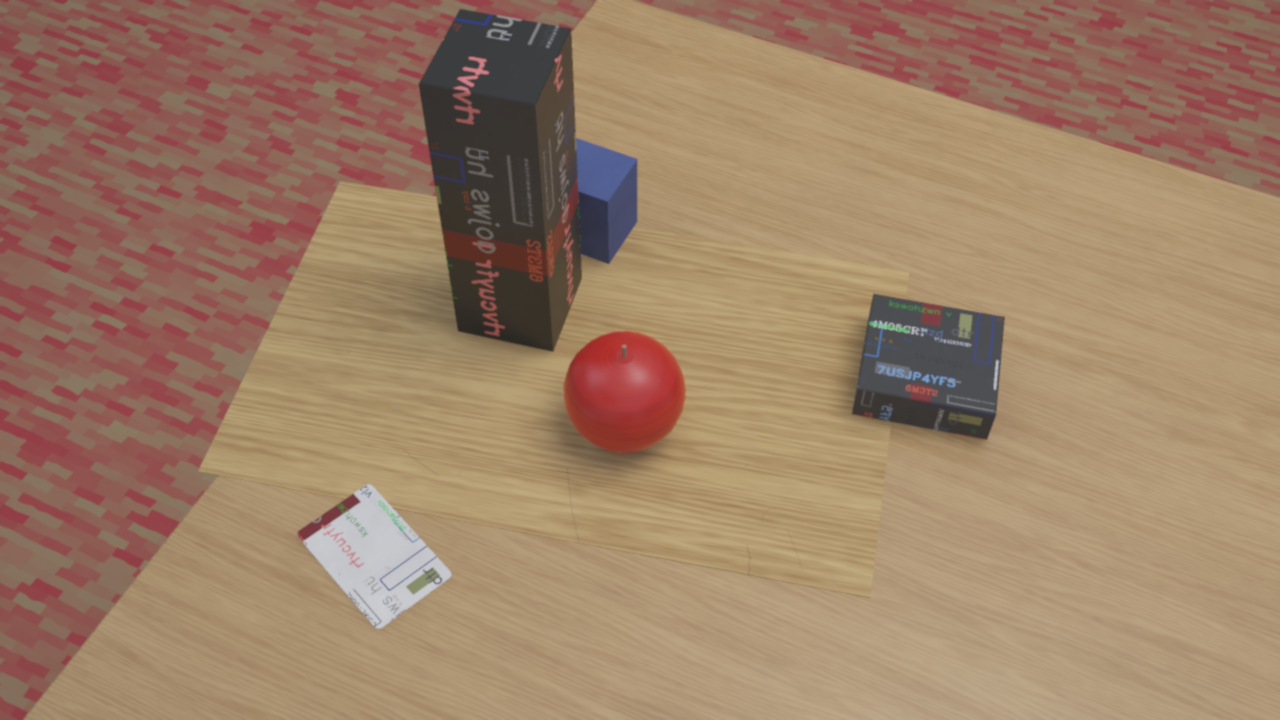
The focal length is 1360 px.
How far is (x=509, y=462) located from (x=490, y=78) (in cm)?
24.2

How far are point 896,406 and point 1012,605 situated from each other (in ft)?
0.466

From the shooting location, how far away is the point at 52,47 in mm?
2472

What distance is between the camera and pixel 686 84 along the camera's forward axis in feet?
3.510

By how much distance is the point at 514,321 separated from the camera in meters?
0.888

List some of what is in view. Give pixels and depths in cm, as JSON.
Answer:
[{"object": "box", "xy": [506, 174], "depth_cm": 78.1}]

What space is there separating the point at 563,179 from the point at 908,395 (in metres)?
0.253

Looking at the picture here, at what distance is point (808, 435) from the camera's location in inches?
33.99

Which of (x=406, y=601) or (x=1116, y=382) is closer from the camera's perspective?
(x=406, y=601)

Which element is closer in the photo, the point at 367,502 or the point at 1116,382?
the point at 367,502

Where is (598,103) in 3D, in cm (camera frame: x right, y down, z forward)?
(-3.2, -19.9, 105.6)

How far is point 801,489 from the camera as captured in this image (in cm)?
83.8

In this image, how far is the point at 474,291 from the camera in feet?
2.867

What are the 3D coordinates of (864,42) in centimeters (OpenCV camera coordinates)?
(41.2, -58.3, 249.3)

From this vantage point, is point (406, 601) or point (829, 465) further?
point (829, 465)

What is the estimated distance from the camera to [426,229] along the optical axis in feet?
3.187

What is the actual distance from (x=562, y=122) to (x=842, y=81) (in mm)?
353

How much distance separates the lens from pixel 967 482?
84.3cm
